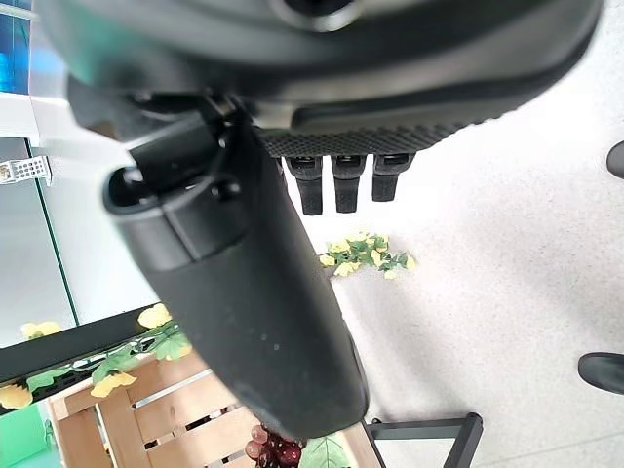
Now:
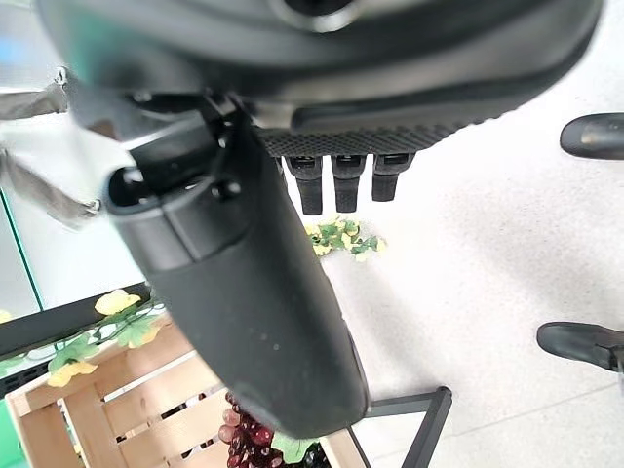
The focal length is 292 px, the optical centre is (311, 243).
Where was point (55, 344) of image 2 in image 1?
[98, 355]
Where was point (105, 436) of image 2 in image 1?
[135, 441]
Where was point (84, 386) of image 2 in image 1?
[117, 393]
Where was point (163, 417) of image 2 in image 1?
[190, 428]
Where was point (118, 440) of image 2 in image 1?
[146, 446]
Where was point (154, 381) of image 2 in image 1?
[183, 391]
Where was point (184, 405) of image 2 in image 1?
[210, 417]
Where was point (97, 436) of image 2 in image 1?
[127, 441]
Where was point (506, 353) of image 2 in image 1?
[544, 382]
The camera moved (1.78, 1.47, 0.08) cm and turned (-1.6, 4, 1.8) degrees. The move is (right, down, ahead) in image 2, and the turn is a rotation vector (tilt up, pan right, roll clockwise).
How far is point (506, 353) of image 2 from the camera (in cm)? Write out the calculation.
In image 1: (544, 382)
Lens distortion: small
Without the rotation = (544, 382) rotated by (1.6, -4, -1.8) degrees = (514, 359)
Parallax in x = 514 − 506 = 8 px, too small to triangulate
Depth ≈ 60.4 cm
